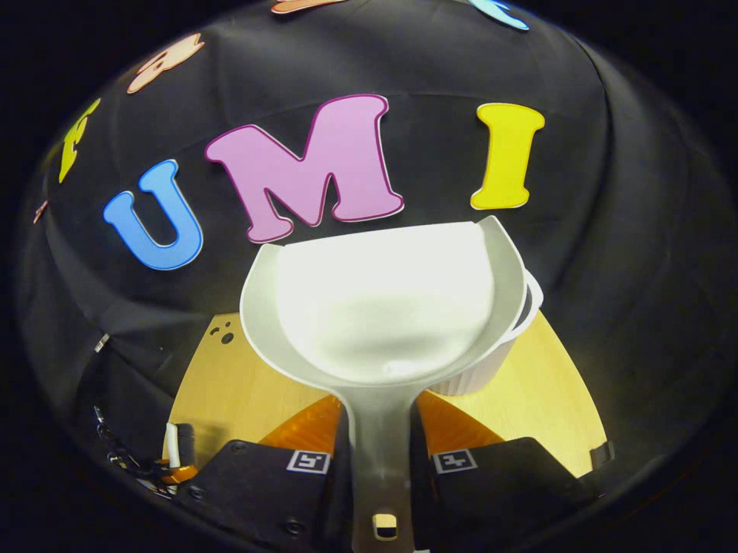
Query: The dustpan at (384, 307) is how far from the camera? Use millimeters.
Result: Around 166 mm.
Query: i need the depth for the surface at (510, 380)
Use millimeters.
Result: I'd say 288 mm.
Query: From where this photo was taken, how far away is the surface at (560, 247)? Use millimeters.
Result: It's roughly 372 mm from the lens.
Query: Which has the lower depth value, the surface at (246, 300) or the garbage bin at (504, 370)?
Result: The surface at (246, 300), by the look of it.
Query: Measure how far the dustpan at (384, 307) and the garbage bin at (504, 370) are from each other. Use millimeters.
Result: Estimated: 276 mm.
Query: Estimate depth: the surface at (364, 369). Use millimeters.
Result: 146 mm from the camera.
